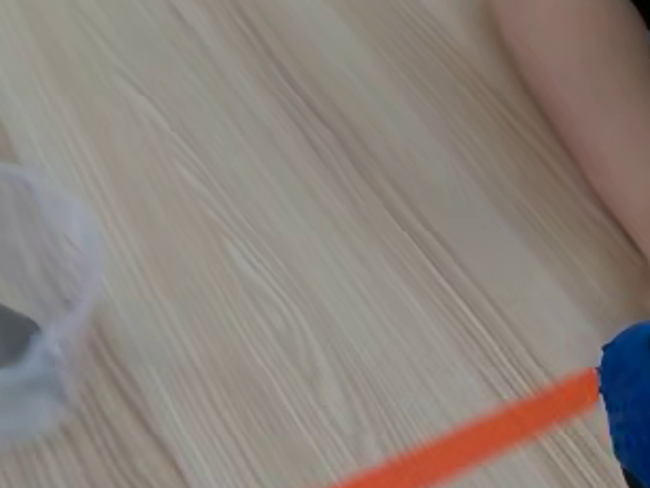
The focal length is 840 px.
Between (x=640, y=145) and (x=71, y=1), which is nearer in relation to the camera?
(x=640, y=145)

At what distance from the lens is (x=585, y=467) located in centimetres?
39.4

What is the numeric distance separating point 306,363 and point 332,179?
0.131 metres

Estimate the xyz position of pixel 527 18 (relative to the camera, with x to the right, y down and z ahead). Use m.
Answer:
(0.139, -0.153, 0.581)

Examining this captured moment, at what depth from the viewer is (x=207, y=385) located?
37.9 cm

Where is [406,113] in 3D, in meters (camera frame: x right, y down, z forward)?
(0.053, -0.083, 0.544)

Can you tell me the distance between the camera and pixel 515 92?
0.586 m

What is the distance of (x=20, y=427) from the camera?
1.058 feet

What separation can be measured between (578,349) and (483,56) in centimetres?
25.1

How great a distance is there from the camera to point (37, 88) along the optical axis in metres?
0.483

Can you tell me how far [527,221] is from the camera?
50.2 cm

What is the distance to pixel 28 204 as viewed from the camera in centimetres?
32.6

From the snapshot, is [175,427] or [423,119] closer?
[175,427]

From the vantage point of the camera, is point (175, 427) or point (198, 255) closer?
point (175, 427)

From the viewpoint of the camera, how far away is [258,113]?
0.512 metres

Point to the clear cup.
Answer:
(35, 389)

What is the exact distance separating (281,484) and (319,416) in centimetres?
4.0

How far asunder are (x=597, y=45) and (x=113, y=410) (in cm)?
37.9
